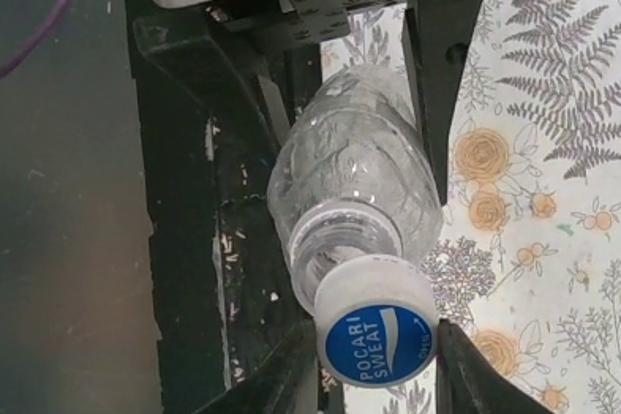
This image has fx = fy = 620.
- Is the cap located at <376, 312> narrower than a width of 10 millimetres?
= no
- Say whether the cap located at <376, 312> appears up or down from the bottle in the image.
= down
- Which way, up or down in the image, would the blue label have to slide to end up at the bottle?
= up
